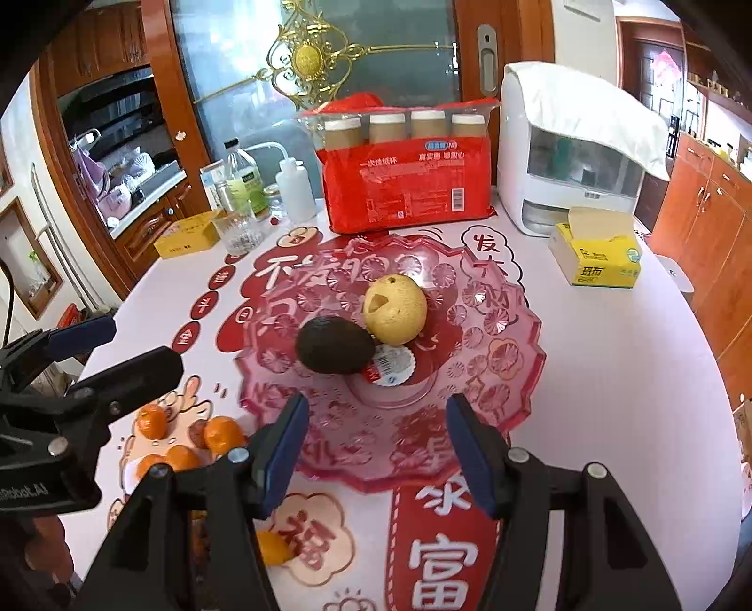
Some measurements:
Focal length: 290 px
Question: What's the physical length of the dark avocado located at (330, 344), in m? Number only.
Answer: 0.077

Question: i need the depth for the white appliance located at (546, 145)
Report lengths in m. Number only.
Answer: 0.299

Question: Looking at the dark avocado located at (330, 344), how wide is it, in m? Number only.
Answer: 0.055

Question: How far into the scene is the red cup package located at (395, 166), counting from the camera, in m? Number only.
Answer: 0.388

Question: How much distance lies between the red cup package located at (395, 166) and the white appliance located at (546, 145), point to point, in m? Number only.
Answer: 0.233

